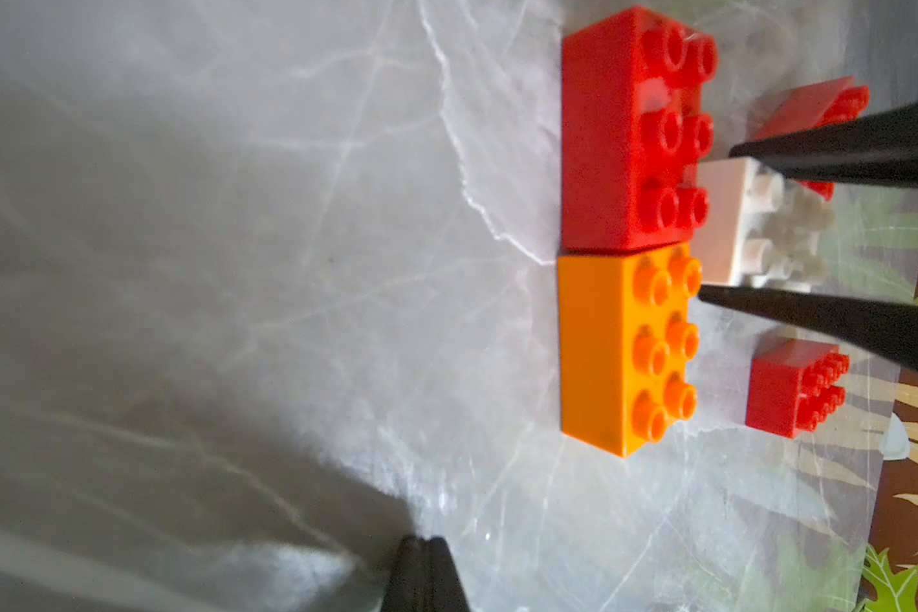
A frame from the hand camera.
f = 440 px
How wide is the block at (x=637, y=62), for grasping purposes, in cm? 3.7
